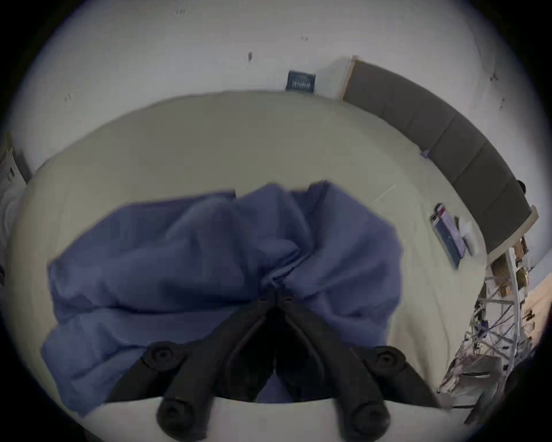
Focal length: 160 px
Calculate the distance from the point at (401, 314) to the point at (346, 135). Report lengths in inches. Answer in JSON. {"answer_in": 16.7}
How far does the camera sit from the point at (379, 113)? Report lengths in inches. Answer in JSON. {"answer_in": 23.0}
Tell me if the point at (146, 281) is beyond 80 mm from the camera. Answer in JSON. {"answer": true}
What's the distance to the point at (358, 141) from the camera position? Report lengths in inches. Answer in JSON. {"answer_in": 14.6}
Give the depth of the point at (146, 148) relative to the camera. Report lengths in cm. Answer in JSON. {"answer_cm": 23.0}
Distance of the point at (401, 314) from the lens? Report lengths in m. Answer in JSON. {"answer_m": 0.146}
